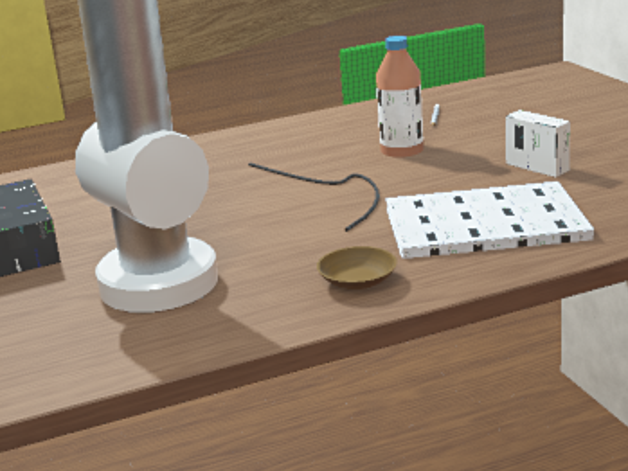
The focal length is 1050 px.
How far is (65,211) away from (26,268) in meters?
0.19

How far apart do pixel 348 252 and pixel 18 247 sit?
0.40 m

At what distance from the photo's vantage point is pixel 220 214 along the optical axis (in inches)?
55.15

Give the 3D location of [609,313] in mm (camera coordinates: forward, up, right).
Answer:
(1994, -146, 553)

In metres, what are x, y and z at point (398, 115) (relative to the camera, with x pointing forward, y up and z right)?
(1.517, 0.173, 0.122)

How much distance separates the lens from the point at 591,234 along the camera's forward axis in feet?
4.05

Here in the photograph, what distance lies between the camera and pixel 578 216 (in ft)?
4.16

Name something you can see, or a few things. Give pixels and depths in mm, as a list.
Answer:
- bottle (400, 101): 1507 mm
- book (486, 220): 1280 mm
- box (538, 142): 1424 mm

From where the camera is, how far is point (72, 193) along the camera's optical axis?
152.1 centimetres

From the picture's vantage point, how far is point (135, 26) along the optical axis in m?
1.06

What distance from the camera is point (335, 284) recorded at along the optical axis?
116.2 cm

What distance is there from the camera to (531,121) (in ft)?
4.67

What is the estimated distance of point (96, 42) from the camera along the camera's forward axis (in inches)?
42.07
